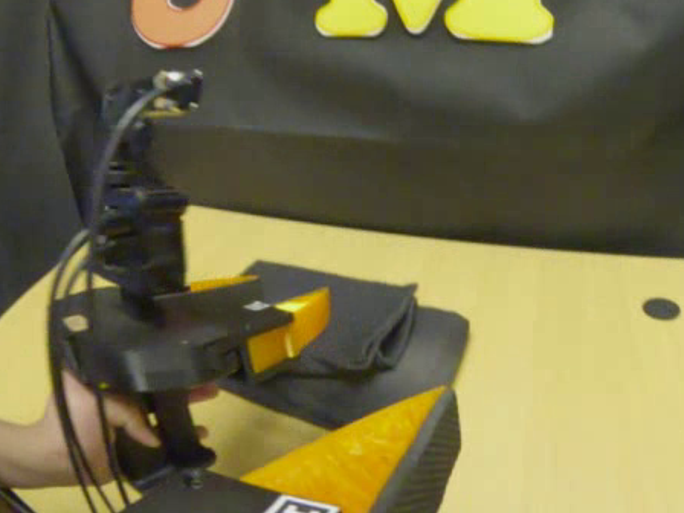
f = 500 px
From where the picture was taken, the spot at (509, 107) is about 60 centimetres away.
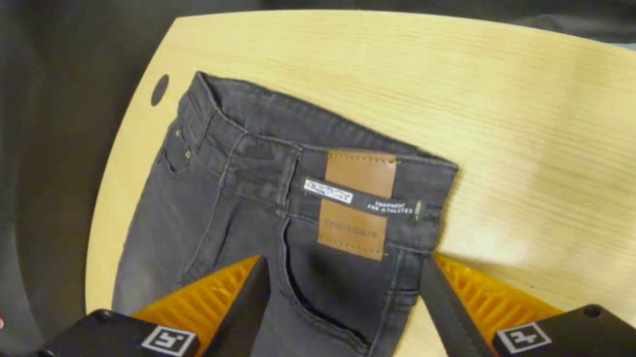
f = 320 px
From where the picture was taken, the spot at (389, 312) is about 15 centimetres away.
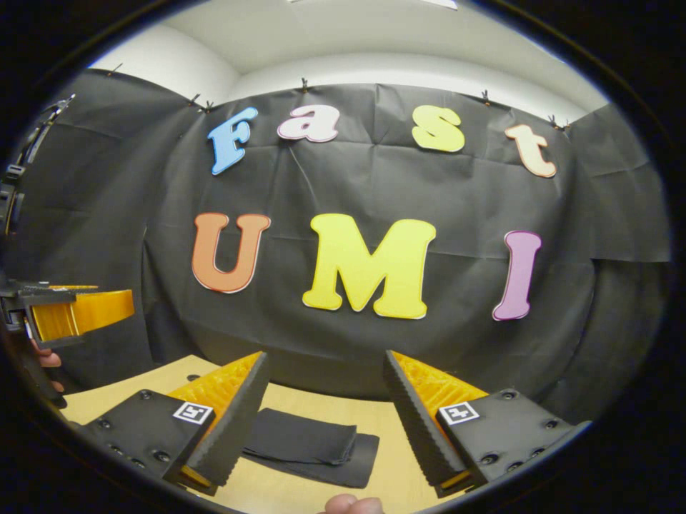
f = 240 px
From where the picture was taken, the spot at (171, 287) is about 60 centimetres away.
